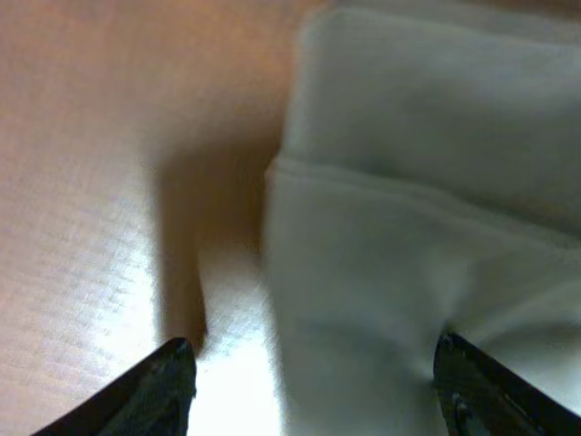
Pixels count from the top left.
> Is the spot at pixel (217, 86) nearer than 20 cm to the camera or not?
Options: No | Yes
Yes
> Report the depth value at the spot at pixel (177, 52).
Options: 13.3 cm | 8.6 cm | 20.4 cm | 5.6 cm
8.6 cm
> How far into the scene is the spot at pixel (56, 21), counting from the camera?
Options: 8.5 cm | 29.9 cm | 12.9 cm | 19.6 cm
8.5 cm
